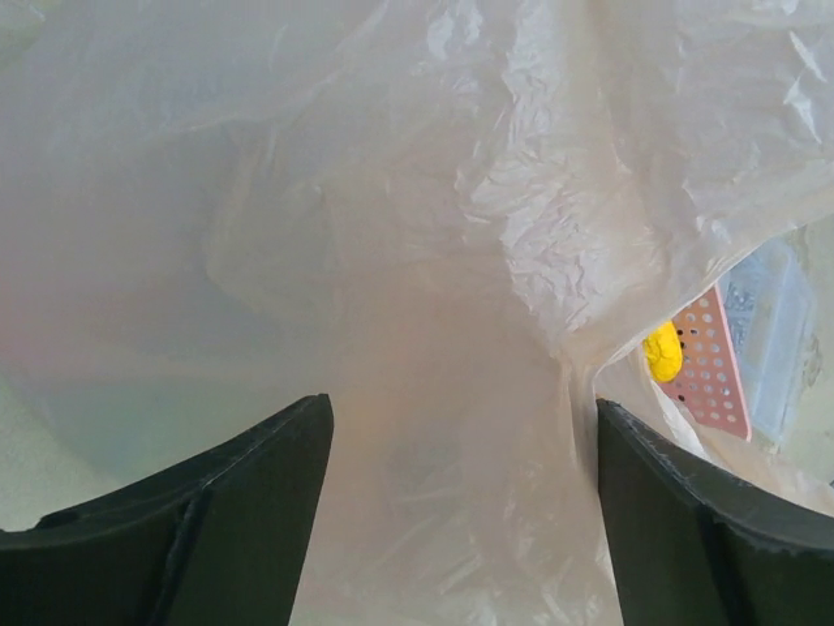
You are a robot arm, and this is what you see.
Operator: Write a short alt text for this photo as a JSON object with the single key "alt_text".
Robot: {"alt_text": "A crinkled translucent plastic sheet fills most of the view between two dark gripper fingers, with other items partly visible at the right."}
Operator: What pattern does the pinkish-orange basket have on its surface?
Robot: Rows of small round holes
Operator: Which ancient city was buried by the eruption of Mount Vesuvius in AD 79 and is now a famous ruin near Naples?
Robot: Pompeii
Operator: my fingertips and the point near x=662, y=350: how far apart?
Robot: Roughly 0.370 meters.
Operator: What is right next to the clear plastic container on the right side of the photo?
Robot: A pinkish-orange basket is right next to the clear container.
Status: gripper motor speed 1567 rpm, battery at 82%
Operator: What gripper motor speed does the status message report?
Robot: 1567 rpm
